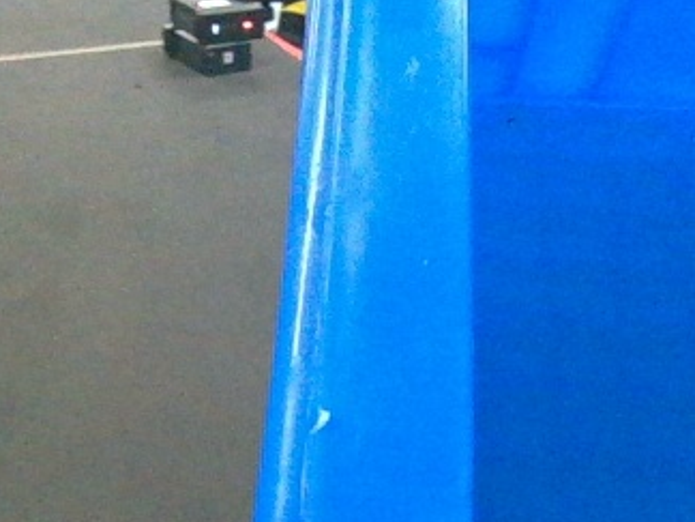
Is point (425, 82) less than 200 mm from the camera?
Yes
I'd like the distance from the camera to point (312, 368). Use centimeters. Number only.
8.4
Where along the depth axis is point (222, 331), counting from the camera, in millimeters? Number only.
692
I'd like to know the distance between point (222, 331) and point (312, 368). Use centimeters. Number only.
61.8
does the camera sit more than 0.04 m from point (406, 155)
Yes
